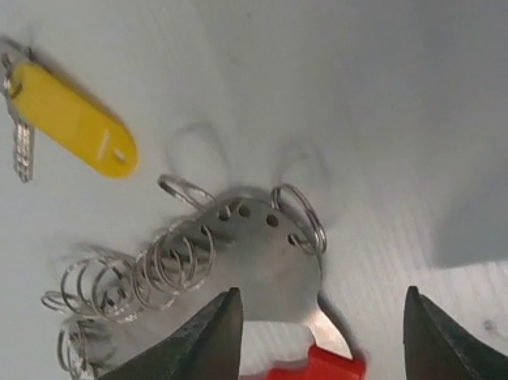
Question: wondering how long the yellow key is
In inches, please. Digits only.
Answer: 1.9

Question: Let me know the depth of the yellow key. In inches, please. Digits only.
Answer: 7.1

